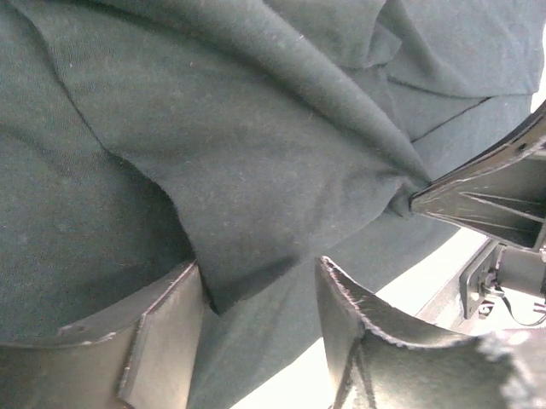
Input: Find the distance between point x=21, y=100 and the black cloth at x=214, y=128. Report lengths in centimetres.
Output: 7.2
Input: Find the distance between point x=21, y=296 and point x=219, y=221. Report lengths in centimetres.
Output: 8.1
Input: Find the distance between point x=102, y=328 and point x=45, y=277. Report lengths in centimetres.
Output: 7.7
Input: Find the distance between point x=259, y=186 and point x=2, y=121. Report lengths in centimetres.
Output: 10.4
